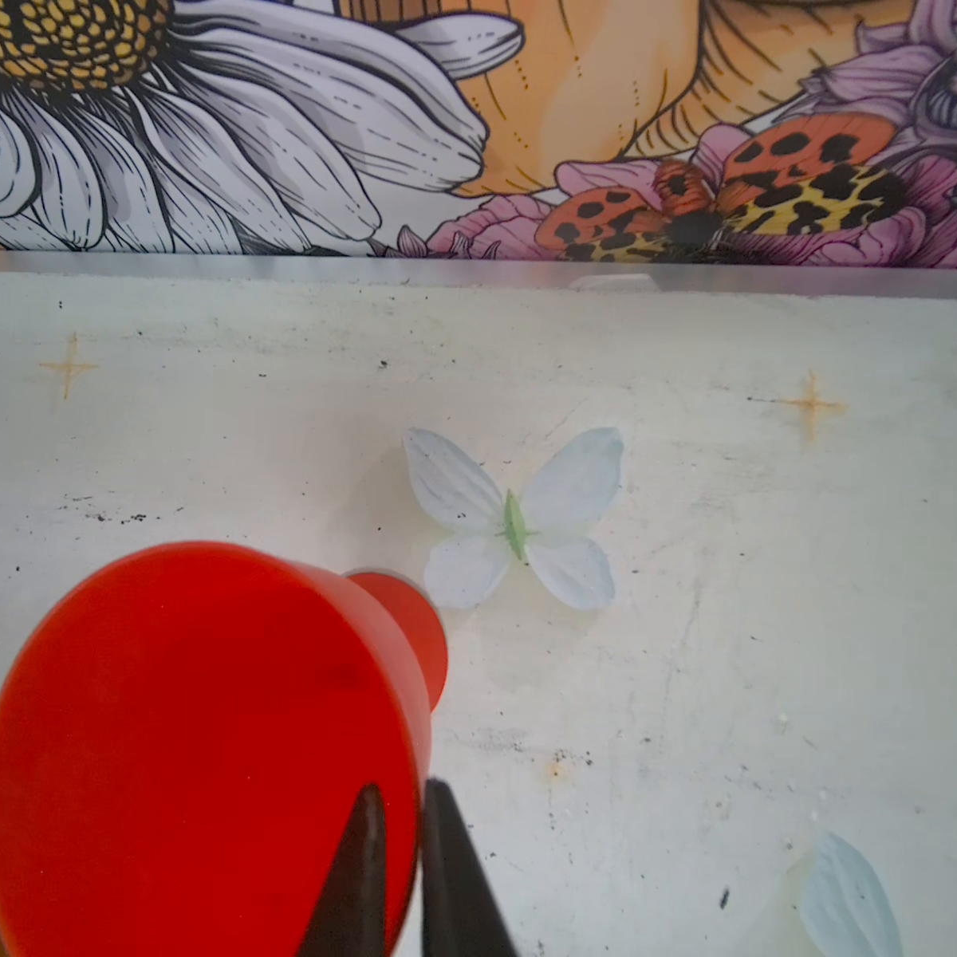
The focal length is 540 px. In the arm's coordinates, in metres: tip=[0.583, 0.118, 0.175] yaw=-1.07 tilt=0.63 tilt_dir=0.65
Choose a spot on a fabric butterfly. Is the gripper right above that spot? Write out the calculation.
Fabric butterfly: at (797, 181)
Going straight down, the gripper lands at: (443, 673)
Offset right in the image ≈ 0.150 m
Offset up in the image ≈ 0.193 m
Image right, in the arm's axes = (cos(yaw), sin(yaw)) = (cos(-1.07), sin(-1.07)) = (0.480, -0.877)
Image up, in the arm's axes = (-sin(yaw), cos(yaw)) = (0.877, 0.480)
Move = offset right * image right + offset up * image up = 0.150 * (0.480, -0.877) + 0.193 * (0.877, 0.480) = (0.241, -0.039) m
New position = tip + move = (0.583, 0.118) + (0.241, -0.039) = (0.824, 0.079) m
Length of the move = sqrt(0.241^2 + (-0.039)^2) = 0.244 m
Lined up (within 0.02 m)? 0.244 >= 0.02, so no
